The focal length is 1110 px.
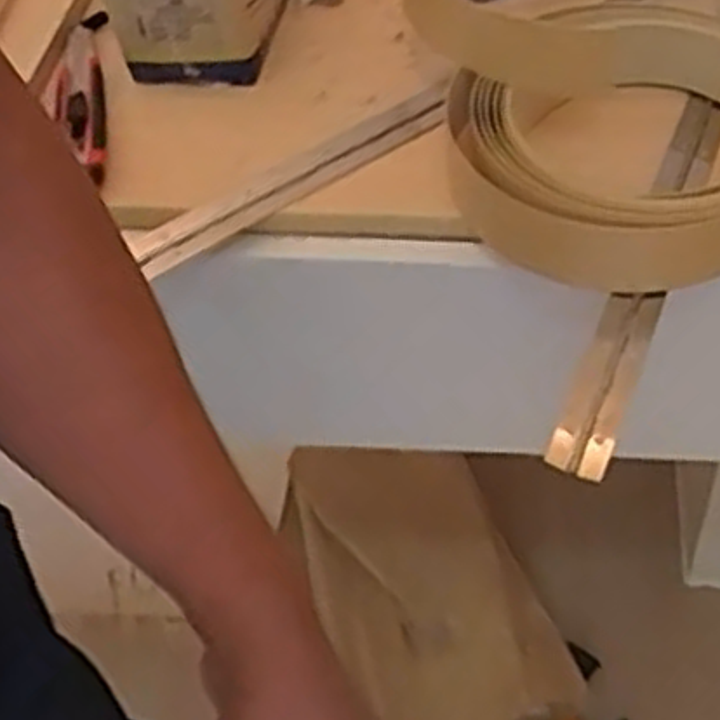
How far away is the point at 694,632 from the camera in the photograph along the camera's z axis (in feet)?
4.74

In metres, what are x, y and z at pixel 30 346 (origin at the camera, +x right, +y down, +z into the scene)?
(-0.117, -0.006, 0.426)

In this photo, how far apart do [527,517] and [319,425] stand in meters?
0.85

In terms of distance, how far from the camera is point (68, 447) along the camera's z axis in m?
0.44

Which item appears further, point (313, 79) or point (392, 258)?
point (313, 79)

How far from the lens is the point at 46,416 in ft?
1.43

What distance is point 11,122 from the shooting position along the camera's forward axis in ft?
1.29

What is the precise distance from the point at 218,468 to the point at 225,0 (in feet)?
1.24

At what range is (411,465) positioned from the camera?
1.40 meters

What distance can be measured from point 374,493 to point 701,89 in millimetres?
778

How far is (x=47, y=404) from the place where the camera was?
1.424 feet

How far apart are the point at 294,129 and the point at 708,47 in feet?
0.93

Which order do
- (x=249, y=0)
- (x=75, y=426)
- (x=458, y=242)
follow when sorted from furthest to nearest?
(x=249, y=0) > (x=458, y=242) > (x=75, y=426)

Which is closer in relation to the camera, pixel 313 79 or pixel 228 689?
pixel 228 689

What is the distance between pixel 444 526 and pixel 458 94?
0.78 meters

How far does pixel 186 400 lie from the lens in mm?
462

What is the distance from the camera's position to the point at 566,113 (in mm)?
728

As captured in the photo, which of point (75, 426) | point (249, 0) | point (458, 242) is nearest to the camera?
point (75, 426)

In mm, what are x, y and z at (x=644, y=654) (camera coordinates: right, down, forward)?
(381, 393, 1488)

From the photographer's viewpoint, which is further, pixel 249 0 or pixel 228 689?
pixel 249 0

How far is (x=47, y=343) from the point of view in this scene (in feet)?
1.40

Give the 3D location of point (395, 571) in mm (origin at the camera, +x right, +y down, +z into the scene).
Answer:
(45, 245, 1337)
